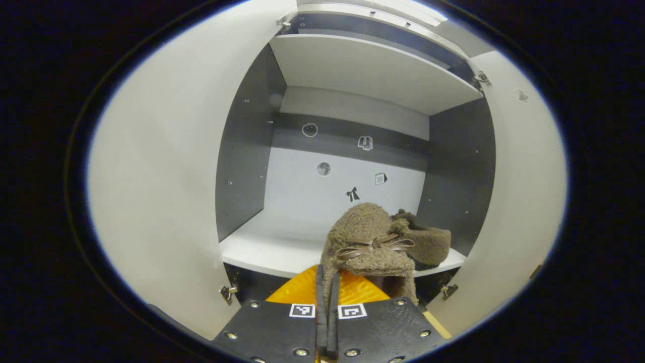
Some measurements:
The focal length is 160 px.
the point at (346, 281) depth from viewpoint (inches)	3.6
the point at (353, 281) depth estimate (inches)	3.6
measured distance the point at (312, 292) to the point at (346, 281) (inches)	1.0
lens-to-point at (312, 292) distance (inches)	3.1
